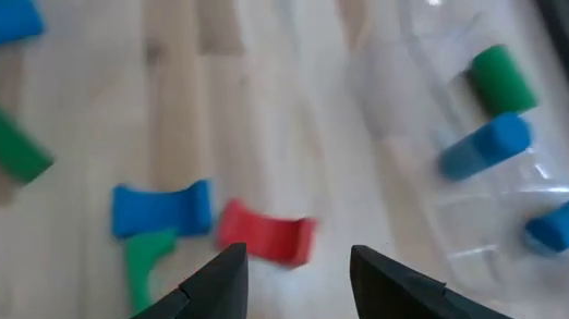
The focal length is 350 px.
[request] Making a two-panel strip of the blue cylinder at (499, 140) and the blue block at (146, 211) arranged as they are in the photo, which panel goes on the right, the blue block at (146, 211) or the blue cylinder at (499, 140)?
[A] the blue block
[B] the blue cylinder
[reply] B
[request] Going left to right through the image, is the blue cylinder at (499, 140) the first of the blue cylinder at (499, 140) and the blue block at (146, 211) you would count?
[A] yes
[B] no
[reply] B
